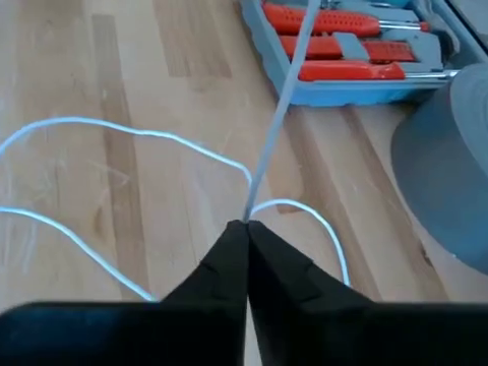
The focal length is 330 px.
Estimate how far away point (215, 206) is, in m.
0.176
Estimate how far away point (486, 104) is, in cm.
19.7
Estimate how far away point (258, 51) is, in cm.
23.2
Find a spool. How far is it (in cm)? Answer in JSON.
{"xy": [466, 145], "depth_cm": 17.4}
